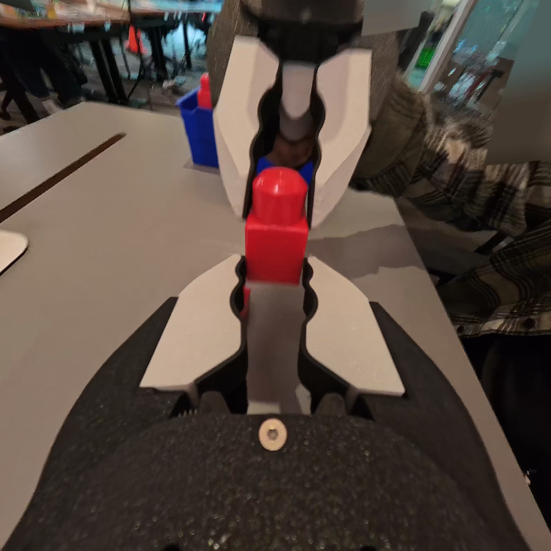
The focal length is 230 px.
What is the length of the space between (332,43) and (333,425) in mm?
169

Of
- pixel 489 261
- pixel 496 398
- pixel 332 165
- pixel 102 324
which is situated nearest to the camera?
pixel 332 165

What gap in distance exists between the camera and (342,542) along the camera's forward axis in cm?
3.7

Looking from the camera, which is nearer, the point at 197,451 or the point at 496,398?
the point at 197,451

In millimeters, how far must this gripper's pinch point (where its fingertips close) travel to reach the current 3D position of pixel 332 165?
61

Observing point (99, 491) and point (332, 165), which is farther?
point (332, 165)

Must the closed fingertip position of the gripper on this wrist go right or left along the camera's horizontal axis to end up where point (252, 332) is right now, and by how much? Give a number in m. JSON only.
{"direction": "left", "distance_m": 0.023}

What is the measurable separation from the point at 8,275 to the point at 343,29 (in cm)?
36.6

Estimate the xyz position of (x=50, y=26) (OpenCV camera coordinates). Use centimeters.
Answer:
(-145.3, -160.3, 149.0)

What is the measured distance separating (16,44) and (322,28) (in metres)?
2.852

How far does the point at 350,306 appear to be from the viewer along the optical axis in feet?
0.296

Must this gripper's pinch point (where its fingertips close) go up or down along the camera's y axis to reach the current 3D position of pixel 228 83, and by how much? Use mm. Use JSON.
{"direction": "up", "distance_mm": 86}

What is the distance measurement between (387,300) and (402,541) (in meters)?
0.288

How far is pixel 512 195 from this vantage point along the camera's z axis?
0.917 ft

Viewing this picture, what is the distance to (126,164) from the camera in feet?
1.389

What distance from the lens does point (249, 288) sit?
28.0 cm

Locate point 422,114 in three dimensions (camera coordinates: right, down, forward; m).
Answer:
(0.142, -0.154, 0.222)

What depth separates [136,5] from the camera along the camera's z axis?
218.3 cm

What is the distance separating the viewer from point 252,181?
0.112 meters

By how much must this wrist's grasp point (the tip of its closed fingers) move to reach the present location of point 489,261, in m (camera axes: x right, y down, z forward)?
(0.314, -0.010, 0.195)

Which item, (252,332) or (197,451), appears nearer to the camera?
(197,451)

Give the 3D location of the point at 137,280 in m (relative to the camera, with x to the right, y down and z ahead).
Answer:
(-0.159, 0.005, 0.266)

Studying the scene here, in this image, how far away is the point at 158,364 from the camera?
67mm

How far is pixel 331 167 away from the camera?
109mm

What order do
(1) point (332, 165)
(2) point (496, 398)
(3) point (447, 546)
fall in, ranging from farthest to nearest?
(2) point (496, 398), (1) point (332, 165), (3) point (447, 546)

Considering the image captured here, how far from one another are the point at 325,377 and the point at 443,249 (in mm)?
519

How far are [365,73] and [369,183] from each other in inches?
6.93
